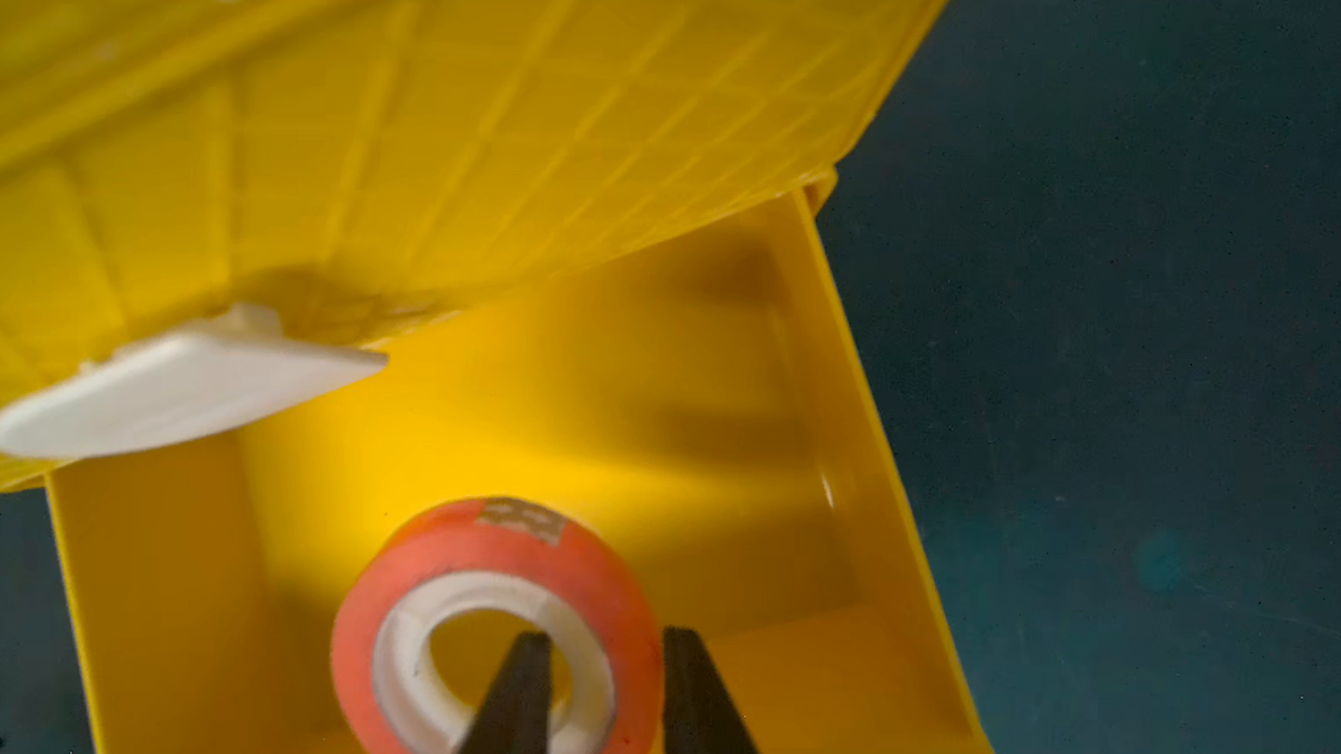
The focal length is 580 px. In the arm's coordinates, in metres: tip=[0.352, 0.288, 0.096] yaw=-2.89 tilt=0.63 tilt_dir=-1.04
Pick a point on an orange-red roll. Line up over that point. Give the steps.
Orange-red roll: at (490, 555)
Where the gripper would land: (591, 674)
Gap right in the image ≈ -0.012 m
Gap up in the image ≈ 0.019 m
Image right, in the arm's axes = (cos(yaw), sin(yaw)) = (cos(-2.89), sin(-2.89)) = (-0.969, -0.249)
Image up, in the arm's axes = (-sin(yaw), cos(yaw)) = (0.249, -0.969)
Move = gap right × image right + gap up × image up = -0.012 × (-0.969, -0.249) + 0.019 × (0.249, -0.969) = (0.016, -0.015) m
New position = tip + move = (0.352, 0.288) + (0.016, -0.015) = (0.368, 0.273) m
Distance to move = √(0.016² + (-0.015)²) = 0.022 m
Lined up already (within 0.02 m)? 0.022 ≥ 0.02, so no
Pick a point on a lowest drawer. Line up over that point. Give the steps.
Lowest drawer: at (159, 644)
Where the gripper would land: (591, 674)
Gap right in the image ≈ -0.120 m
Gap up in the image ≈ -0.016 m (measured parallel to the ground, though from here the point appears above the landing spot)
Image right, in the arm's axes = (cos(yaw), sin(yaw)) = (cos(-2.89), sin(-2.89)) = (-0.969, -0.249)
Image up, in the arm's axes = (-sin(yaw), cos(yaw)) = (0.249, -0.969)
Move = gap right × image right + gap up × image up = -0.120 × (-0.969, -0.249) + (-0.016) × (0.249, -0.969) = (0.112, 0.045) m
New position = tip + move = (0.352, 0.288) + (0.112, 0.045) = (0.464, 0.333) m
Distance to move = √(0.112² + 0.045²) = 0.121 m
Lined up already (within 0.02 m)? 0.121 ≥ 0.02, so no
